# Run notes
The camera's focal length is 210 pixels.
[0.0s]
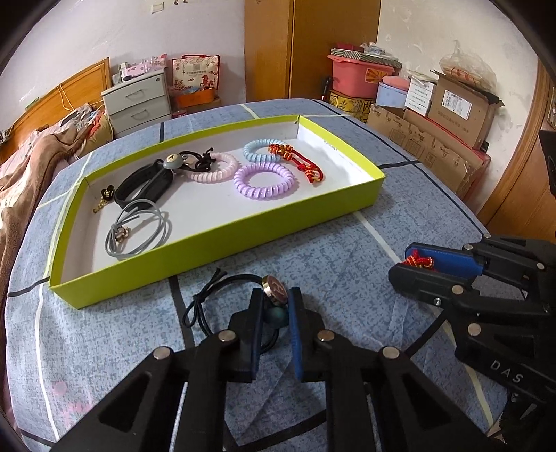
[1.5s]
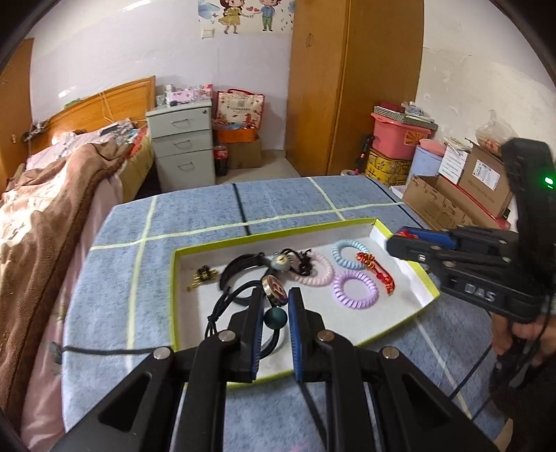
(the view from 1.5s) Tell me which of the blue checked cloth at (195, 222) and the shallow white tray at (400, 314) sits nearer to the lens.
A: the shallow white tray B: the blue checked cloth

A

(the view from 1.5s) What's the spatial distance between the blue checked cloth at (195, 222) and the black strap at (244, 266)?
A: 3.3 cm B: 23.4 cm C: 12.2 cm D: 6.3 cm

C

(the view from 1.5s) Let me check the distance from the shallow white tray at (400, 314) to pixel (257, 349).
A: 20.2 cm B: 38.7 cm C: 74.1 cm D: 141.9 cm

A

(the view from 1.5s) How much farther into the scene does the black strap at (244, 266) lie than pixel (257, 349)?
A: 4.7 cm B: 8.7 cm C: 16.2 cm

C

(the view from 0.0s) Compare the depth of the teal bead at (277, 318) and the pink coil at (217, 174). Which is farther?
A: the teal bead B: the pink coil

B

